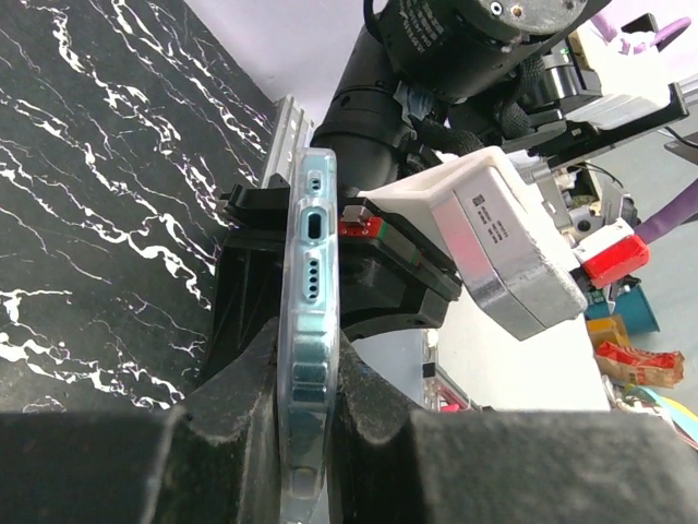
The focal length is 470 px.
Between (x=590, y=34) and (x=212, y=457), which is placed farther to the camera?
(x=590, y=34)

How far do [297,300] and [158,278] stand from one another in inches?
15.85

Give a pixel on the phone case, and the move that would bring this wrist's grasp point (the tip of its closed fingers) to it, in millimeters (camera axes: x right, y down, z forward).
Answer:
(309, 288), offset (7, -14, -56)

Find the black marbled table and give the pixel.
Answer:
(21,218)

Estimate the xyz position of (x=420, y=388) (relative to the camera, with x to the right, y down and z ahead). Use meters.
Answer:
(0.135, 0.241, 0.912)

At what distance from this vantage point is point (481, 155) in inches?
5.59

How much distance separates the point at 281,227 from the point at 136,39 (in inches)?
17.92

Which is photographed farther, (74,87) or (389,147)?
(74,87)

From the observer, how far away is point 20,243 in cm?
34.4

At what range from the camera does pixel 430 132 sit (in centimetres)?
22.4

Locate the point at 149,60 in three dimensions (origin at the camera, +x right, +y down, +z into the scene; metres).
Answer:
(-0.234, -0.236, 0.535)

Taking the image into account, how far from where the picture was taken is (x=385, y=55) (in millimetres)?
222

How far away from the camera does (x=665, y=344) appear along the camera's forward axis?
7.729 ft

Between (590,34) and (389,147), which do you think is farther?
(590,34)

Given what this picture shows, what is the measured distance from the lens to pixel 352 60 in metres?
0.23

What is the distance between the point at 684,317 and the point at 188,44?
2.61 meters

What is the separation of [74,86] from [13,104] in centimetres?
7.2

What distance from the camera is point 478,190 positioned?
13.6 centimetres

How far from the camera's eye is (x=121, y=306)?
0.41m
